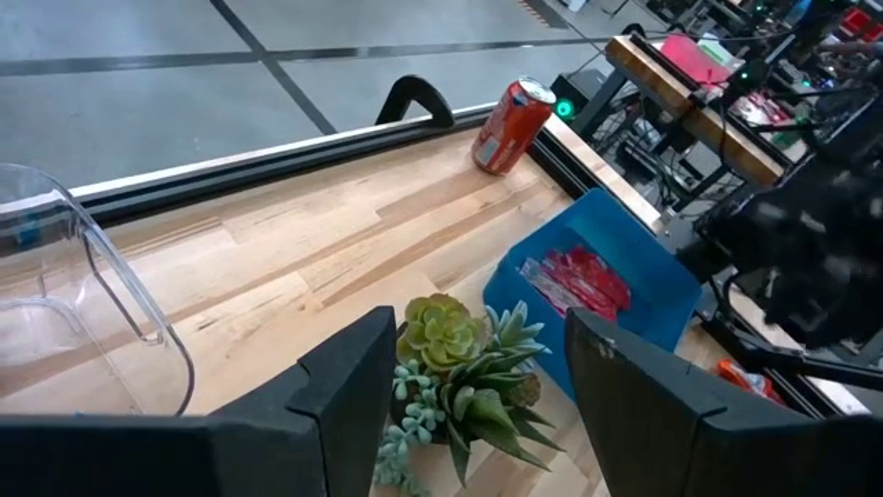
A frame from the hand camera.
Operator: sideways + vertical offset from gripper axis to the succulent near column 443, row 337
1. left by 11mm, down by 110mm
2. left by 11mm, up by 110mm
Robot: 1
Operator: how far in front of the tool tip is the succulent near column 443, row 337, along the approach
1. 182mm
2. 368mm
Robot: 1
